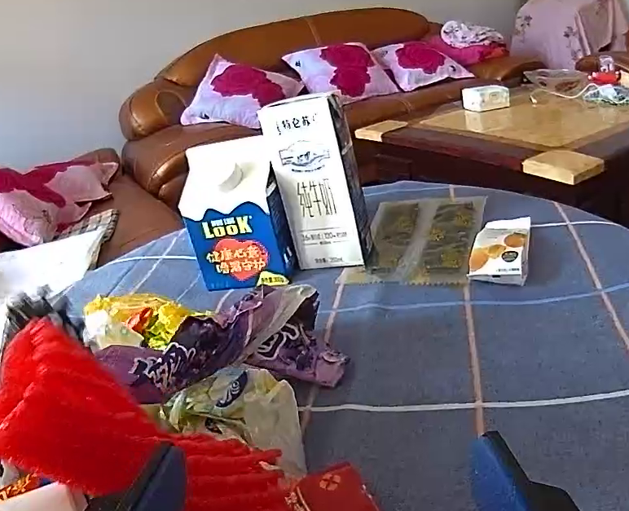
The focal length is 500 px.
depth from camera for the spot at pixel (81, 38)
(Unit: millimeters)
2298 millimeters.
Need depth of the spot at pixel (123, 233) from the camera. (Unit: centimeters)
127.9 centimeters.
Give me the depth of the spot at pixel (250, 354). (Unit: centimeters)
24.8 centimeters.
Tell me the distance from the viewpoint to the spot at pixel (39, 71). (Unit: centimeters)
223.3 centimeters.
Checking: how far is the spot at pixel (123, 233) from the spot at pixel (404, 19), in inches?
93.8 inches.
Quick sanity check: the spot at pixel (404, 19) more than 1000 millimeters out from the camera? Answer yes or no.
Yes.
